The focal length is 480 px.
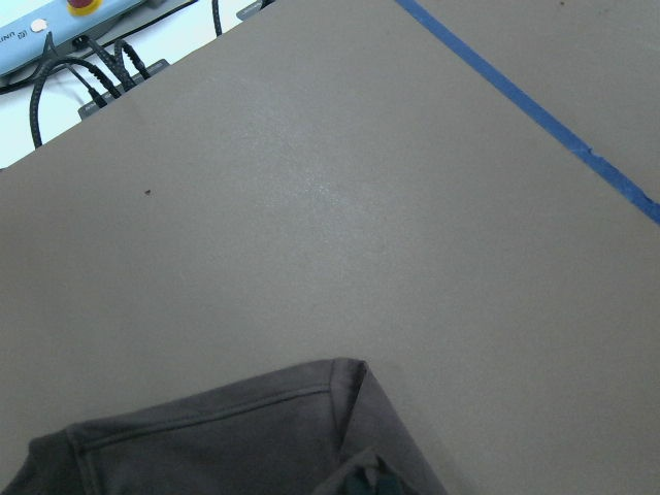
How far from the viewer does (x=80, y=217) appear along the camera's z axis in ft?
0.96

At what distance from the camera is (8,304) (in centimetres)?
27.3

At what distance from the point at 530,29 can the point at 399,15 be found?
3.45 inches

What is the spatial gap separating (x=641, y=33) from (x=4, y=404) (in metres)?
0.44

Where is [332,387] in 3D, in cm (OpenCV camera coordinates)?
(0.1, 7.0, 23.8)

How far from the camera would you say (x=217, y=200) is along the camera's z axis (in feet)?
0.94

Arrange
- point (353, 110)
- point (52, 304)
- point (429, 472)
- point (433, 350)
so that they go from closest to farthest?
point (429, 472), point (433, 350), point (52, 304), point (353, 110)

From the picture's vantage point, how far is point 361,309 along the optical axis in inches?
9.96

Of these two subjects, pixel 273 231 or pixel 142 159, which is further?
pixel 142 159

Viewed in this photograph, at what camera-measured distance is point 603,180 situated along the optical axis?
10.53 inches

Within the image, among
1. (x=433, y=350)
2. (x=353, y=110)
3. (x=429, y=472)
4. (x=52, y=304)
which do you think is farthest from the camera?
(x=353, y=110)

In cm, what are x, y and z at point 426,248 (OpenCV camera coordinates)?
(5.2, 0.1, 26.3)

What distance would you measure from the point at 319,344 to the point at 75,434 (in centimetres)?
13.1

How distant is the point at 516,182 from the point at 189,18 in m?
0.36

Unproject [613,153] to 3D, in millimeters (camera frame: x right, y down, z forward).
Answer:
(162, -53, 273)

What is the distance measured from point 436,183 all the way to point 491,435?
138 millimetres

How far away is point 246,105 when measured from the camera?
12.36 inches

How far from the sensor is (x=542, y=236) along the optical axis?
258 millimetres

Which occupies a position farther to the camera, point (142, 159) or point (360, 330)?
point (142, 159)

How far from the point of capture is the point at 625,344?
233 mm

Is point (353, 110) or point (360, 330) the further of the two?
point (353, 110)

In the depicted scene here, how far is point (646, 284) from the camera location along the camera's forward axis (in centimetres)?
24.3

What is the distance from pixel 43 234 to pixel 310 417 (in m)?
0.20
